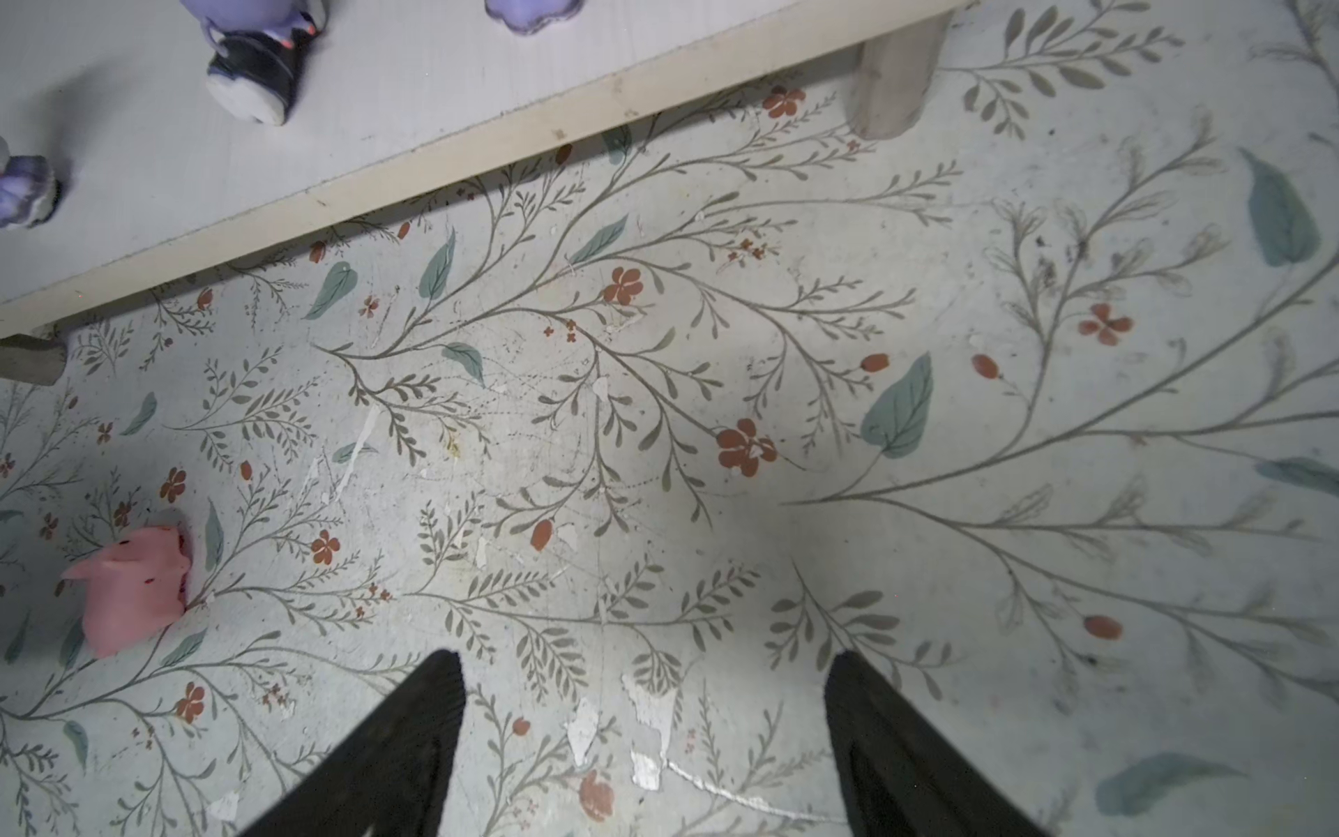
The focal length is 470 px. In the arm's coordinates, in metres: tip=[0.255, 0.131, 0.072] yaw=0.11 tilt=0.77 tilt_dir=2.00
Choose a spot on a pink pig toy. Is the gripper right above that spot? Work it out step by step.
Pink pig toy: at (132, 573)
Where the gripper would land: (696, 623)
Error right in the image ~ -0.235 m
Error up in the image ~ 0.013 m
Image right, in the arm's axes = (cos(yaw), sin(yaw)) = (cos(0.11), sin(0.11)) = (0.994, 0.110)
Image up, in the arm's axes = (-sin(yaw), cos(yaw)) = (-0.110, 0.994)
Move = error right * image right + error up * image up = -0.235 * (0.994, 0.110) + 0.013 * (-0.110, 0.994) = (-0.235, -0.013) m
Goal = tip + move = (0.255, 0.131) + (-0.235, -0.013) = (0.020, 0.118) m
Length of the move = sqrt((-0.235)**2 + (-0.013)**2) = 0.235 m
Lined up (within 0.02 m)? 0.235 >= 0.02, so no
